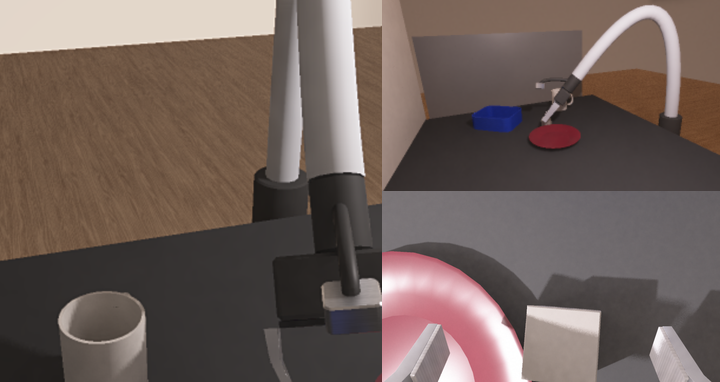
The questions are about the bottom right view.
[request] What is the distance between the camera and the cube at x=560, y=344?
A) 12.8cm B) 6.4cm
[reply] A) 12.8cm
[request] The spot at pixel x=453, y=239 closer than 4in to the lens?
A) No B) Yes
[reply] A) No
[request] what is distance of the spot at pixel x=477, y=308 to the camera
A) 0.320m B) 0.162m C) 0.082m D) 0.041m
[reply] B) 0.162m
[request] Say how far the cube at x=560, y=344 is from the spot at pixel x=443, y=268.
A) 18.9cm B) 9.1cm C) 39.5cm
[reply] B) 9.1cm
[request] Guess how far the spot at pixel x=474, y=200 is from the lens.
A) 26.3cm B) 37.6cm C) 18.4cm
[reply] C) 18.4cm
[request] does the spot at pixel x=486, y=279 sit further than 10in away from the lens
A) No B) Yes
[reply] A) No
